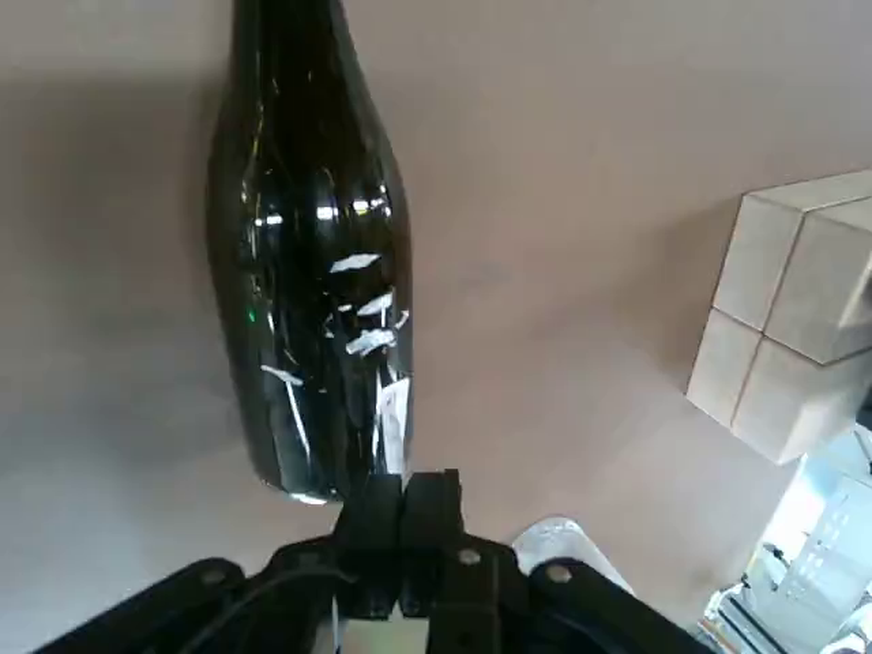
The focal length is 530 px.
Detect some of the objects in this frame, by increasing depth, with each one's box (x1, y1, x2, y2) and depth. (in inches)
1. dark glass bottle: [207, 0, 411, 501]; 7.5 in
2. clear plastic object: [511, 516, 635, 594]; 19.1 in

